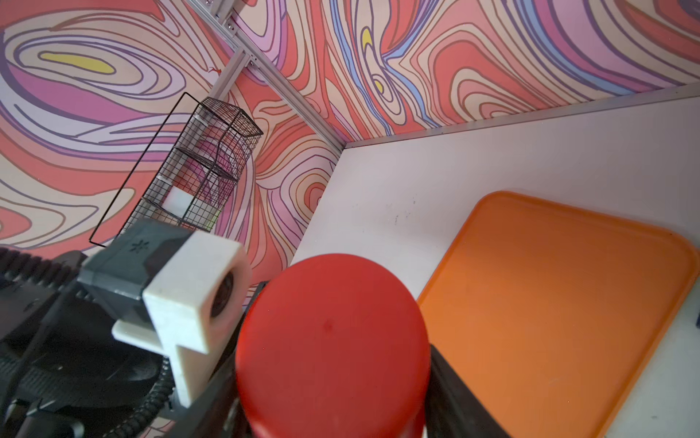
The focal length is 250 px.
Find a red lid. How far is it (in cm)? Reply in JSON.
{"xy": [333, 341], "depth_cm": 7.2}
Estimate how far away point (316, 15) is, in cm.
50.6
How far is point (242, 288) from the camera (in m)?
0.11
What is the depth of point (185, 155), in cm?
58.4
